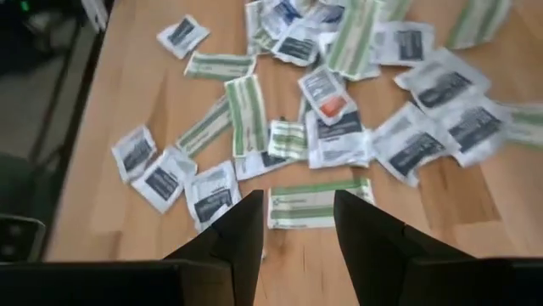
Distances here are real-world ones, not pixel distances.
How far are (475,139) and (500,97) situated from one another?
0.138 feet

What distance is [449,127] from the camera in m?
0.206

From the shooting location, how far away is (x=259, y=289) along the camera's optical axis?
8.07 inches

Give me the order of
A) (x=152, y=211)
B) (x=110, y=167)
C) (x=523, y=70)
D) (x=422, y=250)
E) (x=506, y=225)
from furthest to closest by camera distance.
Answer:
(x=110, y=167), (x=152, y=211), (x=523, y=70), (x=506, y=225), (x=422, y=250)

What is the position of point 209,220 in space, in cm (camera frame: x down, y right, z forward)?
(5.9, -5.8, 23.7)

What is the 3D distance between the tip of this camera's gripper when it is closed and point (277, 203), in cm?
11.9

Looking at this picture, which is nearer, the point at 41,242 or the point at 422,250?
the point at 422,250

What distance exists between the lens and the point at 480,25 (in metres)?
0.230

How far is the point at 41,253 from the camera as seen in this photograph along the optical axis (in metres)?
0.274

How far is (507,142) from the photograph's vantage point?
193 millimetres

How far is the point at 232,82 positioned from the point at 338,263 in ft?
0.640

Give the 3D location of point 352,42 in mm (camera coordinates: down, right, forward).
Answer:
(-104, 71, 257)

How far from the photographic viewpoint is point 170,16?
37.4 cm

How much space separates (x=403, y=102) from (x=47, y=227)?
37.2 cm

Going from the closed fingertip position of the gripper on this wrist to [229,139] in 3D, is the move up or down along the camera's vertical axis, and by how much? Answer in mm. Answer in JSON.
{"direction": "up", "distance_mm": 31}

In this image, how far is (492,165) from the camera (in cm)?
19.0

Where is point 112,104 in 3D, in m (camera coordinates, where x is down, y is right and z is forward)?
(-0.060, -0.205, 0.339)

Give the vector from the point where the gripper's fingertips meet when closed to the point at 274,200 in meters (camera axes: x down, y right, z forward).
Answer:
(0.021, -0.013, 0.118)

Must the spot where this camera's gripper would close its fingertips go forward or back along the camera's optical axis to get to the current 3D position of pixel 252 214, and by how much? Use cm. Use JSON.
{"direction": "back", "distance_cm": 2.8}

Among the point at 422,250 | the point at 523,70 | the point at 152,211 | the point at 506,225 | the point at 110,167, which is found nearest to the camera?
the point at 422,250

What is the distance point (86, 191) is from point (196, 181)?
0.138m

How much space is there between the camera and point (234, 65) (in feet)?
0.982

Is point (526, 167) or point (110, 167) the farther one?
point (110, 167)

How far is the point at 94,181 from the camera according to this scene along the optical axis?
0.298 meters

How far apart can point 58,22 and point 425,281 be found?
294.1cm

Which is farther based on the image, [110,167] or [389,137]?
[110,167]

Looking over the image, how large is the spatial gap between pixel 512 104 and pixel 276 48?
20.9 cm
